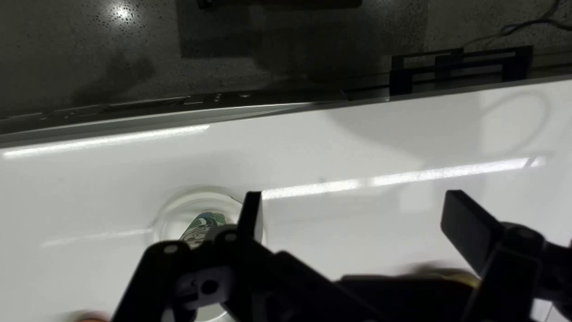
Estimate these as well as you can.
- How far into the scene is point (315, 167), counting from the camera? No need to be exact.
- 43cm
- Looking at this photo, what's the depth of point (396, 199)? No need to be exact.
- 45cm
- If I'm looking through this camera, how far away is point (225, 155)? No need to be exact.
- 42cm
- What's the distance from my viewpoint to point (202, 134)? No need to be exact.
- 41cm
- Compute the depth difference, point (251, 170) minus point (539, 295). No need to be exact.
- 32cm
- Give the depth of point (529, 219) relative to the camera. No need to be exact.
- 47cm
